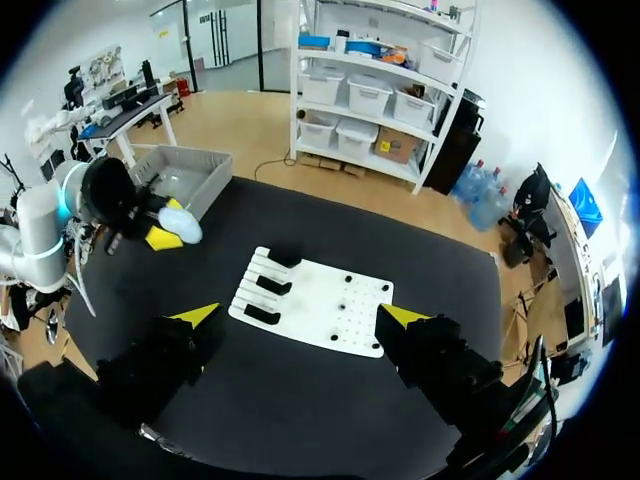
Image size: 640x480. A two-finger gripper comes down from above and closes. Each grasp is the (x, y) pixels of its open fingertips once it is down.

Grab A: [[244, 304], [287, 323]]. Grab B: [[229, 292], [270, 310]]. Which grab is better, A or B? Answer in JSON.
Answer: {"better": "A", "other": "finger_hits_object"}

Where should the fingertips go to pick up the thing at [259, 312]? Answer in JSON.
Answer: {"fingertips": [[259, 328], [267, 307]]}

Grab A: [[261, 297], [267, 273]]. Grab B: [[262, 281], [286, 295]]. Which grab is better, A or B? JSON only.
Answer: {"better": "A", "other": "too_narrow"}

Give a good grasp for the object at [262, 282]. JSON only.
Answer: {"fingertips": [[270, 298], [277, 279]]}

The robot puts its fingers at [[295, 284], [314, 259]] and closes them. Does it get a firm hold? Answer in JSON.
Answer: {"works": false, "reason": "slips"}

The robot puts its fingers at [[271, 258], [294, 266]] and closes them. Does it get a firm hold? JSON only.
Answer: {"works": false, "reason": "too_narrow"}

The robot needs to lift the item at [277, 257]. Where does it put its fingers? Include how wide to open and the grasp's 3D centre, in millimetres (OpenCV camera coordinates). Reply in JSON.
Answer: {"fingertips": [[265, 254], [305, 269]], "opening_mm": 85, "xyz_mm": [-45, 56, 415]}

